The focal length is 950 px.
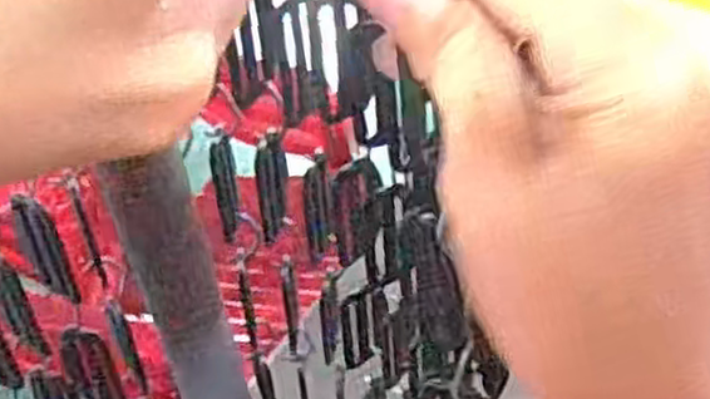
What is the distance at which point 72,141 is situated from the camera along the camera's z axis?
123 millimetres

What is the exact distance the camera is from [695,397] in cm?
16.8

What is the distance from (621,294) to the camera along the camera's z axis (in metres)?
0.16

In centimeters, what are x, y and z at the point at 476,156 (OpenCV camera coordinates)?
(2.3, -0.8, 17.5)

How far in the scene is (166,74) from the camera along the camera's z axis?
0.411ft

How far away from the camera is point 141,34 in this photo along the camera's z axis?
11.9cm

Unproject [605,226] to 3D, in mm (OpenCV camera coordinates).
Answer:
(43, 5, 161)

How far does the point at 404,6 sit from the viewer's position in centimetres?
19.0

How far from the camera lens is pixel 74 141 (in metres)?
0.12

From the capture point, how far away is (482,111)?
17.8cm

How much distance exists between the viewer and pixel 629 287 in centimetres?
16.4
